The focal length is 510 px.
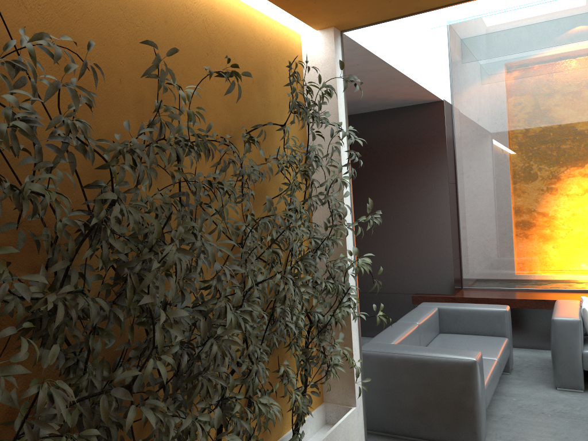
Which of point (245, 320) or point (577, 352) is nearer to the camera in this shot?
point (245, 320)

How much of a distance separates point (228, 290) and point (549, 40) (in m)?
5.76

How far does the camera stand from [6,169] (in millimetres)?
1681

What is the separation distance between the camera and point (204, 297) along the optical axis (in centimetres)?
229

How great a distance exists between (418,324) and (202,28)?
3.32 m

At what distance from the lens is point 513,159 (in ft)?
20.7

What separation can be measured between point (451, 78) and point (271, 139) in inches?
169

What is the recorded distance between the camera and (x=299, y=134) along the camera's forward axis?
348 centimetres

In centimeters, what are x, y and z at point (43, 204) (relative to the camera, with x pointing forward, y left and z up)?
(148, 73, 5)

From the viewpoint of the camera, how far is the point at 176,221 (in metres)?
2.38

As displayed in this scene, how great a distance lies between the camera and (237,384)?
2.33 m

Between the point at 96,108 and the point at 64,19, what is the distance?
337 millimetres

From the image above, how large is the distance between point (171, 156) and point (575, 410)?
13.1 ft

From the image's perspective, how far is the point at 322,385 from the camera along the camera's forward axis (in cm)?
362

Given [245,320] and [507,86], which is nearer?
[245,320]

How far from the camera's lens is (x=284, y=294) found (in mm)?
2240

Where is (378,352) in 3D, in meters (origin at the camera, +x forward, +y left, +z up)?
(3.90, -0.65, -1.01)

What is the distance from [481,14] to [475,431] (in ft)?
14.1

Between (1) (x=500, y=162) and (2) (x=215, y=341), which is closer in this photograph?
(2) (x=215, y=341)

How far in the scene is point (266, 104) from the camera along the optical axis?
3.12 meters

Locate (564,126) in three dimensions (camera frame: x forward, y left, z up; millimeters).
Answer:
(6022, -3202, 1110)

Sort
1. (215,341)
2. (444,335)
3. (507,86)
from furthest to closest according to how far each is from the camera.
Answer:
(507,86) > (444,335) > (215,341)

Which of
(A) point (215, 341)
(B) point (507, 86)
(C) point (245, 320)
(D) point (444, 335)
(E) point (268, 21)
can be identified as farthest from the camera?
(B) point (507, 86)
